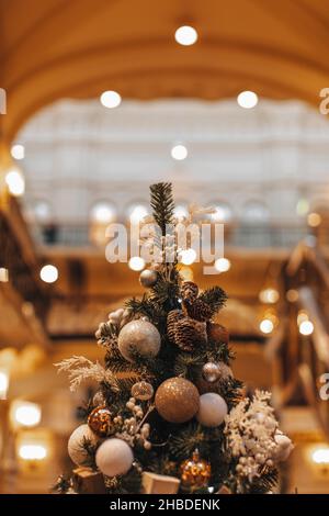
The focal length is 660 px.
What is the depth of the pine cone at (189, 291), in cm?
197.9
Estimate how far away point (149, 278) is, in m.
2.051
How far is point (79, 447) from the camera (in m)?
1.876
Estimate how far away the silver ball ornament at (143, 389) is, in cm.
181.5
